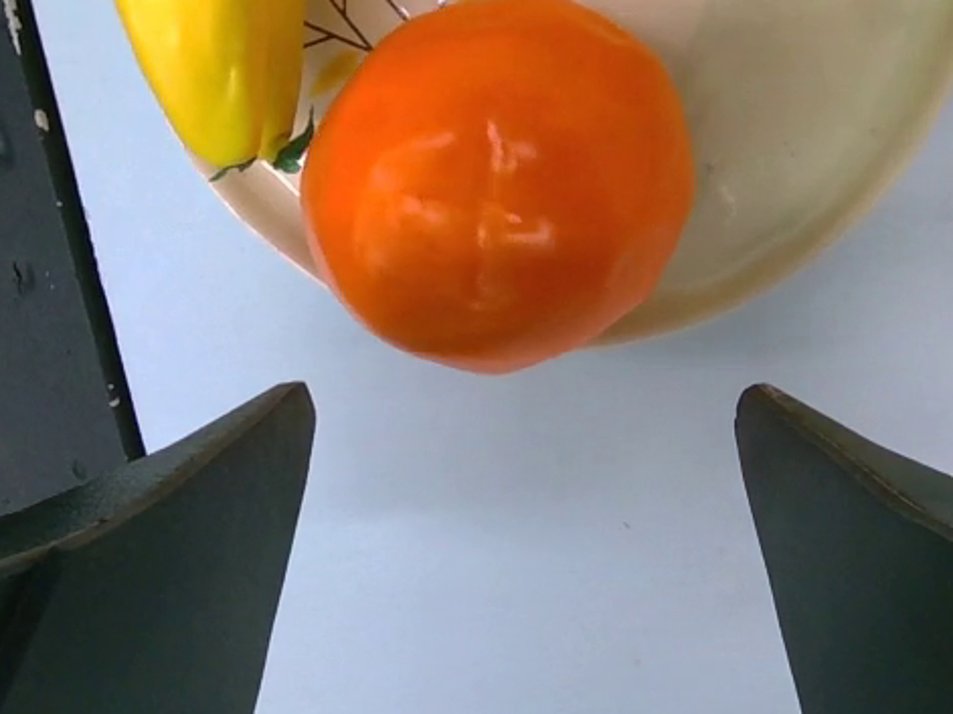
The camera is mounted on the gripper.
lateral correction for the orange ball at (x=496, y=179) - left by 0.4 centimetres
